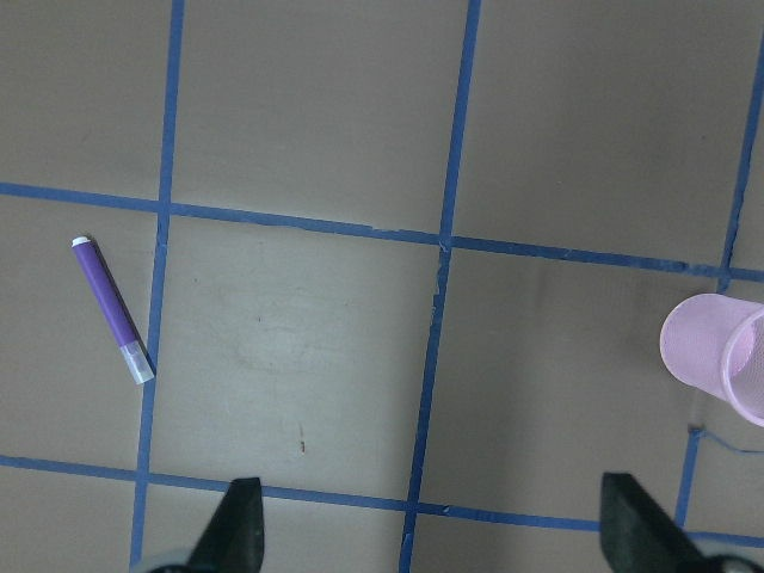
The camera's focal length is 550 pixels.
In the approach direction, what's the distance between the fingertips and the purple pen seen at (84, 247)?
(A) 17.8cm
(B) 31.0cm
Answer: (B) 31.0cm
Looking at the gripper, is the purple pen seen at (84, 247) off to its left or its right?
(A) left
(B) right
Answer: (A) left
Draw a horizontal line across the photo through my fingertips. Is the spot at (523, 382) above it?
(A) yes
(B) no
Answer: (A) yes
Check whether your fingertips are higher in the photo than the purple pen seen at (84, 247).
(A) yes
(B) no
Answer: (B) no
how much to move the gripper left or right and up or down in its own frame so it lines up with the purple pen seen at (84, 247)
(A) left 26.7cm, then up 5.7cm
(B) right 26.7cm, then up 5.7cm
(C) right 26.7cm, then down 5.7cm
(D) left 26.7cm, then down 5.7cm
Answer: (A) left 26.7cm, then up 5.7cm
